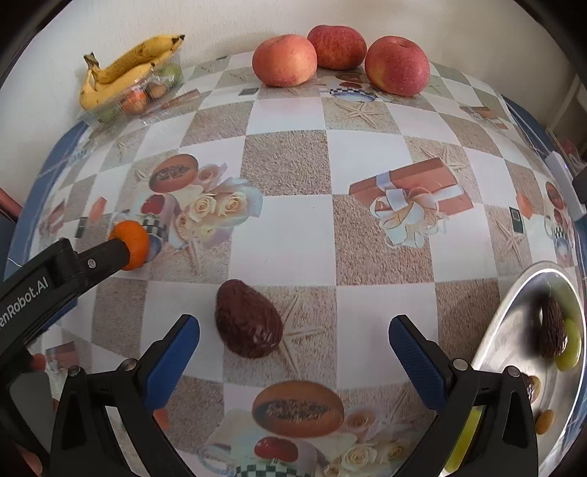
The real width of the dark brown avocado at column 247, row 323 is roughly 0.038 m.
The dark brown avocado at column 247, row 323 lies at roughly 0.097 m from the camera.
